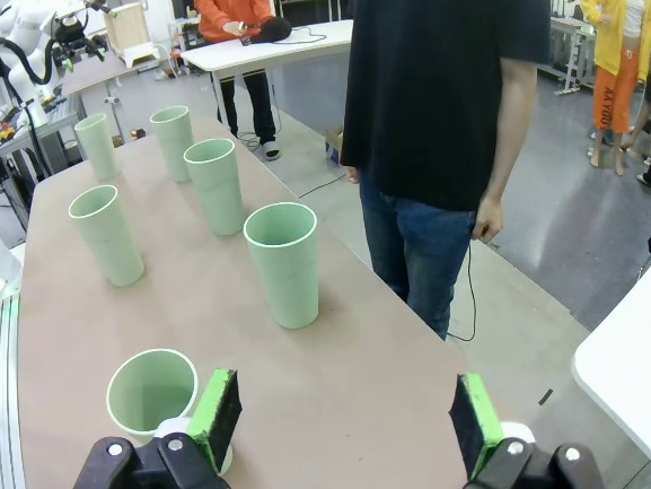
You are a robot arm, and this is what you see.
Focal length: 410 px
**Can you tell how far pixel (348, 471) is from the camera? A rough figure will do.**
Approximately 40 cm.

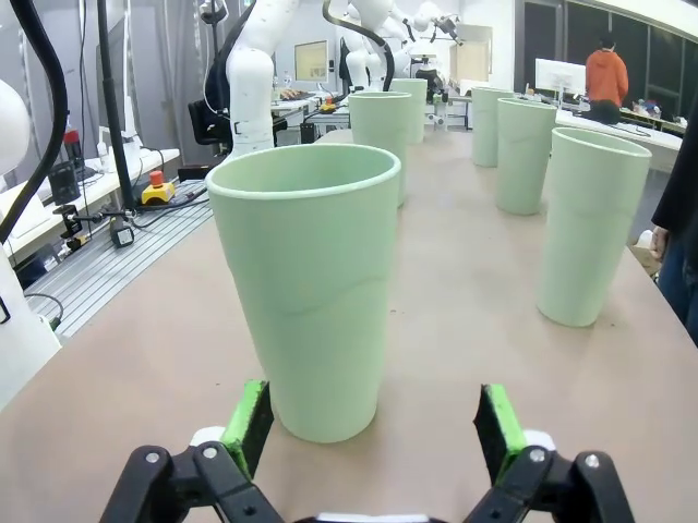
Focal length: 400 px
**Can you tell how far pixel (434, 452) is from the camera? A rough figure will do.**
Approximately 22 cm.

